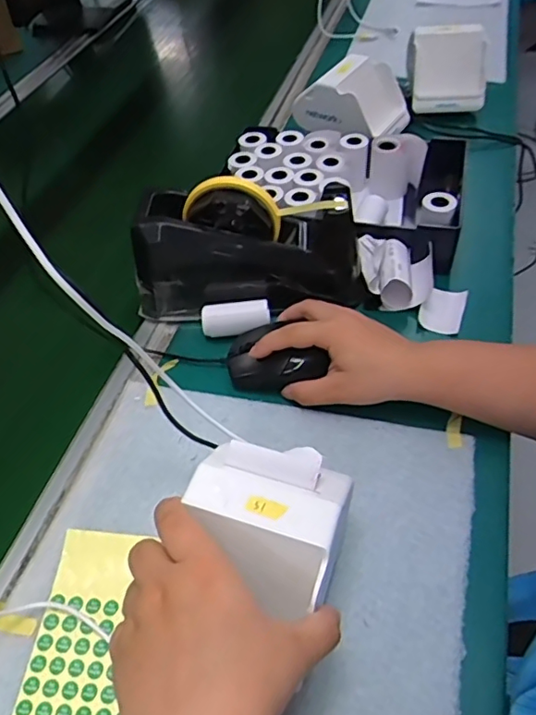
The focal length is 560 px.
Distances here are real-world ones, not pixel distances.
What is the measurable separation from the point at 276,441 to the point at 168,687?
0.742 feet

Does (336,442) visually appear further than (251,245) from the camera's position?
No

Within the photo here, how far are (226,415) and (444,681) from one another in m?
0.240

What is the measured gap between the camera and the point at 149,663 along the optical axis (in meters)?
0.240

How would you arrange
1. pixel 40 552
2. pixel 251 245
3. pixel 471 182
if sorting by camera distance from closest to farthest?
1. pixel 40 552
2. pixel 251 245
3. pixel 471 182

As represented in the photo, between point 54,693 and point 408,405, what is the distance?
30.6 centimetres

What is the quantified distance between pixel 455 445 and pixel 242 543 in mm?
194

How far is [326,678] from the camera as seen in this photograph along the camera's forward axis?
1.088 feet

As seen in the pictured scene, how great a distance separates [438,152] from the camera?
0.600 m

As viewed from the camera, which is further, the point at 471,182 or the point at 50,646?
the point at 471,182

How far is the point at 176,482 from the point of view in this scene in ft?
1.408

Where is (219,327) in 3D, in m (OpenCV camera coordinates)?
(-0.044, -0.027, 0.508)

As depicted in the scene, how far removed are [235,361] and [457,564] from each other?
23.2 cm

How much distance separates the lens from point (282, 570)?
30.6 centimetres

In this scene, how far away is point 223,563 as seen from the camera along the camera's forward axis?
0.281m

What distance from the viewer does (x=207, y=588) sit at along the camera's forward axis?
0.266m

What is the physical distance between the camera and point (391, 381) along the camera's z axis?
418mm

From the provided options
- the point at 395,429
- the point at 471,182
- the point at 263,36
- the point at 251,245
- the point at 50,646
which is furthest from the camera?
the point at 263,36

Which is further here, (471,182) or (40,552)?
(471,182)

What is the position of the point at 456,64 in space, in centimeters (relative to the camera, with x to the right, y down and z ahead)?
(24.6, -38.3, 72.6)

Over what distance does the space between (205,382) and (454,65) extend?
55.7 cm

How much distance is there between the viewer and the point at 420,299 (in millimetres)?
509

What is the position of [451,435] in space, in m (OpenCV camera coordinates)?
(0.140, 0.060, 0.425)
